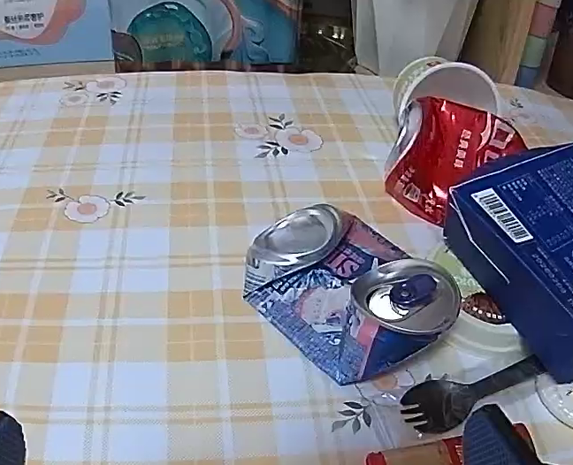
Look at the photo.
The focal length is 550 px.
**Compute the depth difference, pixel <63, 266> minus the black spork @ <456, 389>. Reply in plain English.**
Close to 43 mm.

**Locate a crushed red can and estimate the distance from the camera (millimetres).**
<447, 159>, 378 mm

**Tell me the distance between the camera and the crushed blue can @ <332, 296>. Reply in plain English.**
Around 285 mm.

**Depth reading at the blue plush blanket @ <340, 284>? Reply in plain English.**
I don't see the blue plush blanket anywhere in the frame.

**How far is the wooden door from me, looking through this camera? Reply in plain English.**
I don't see a wooden door.

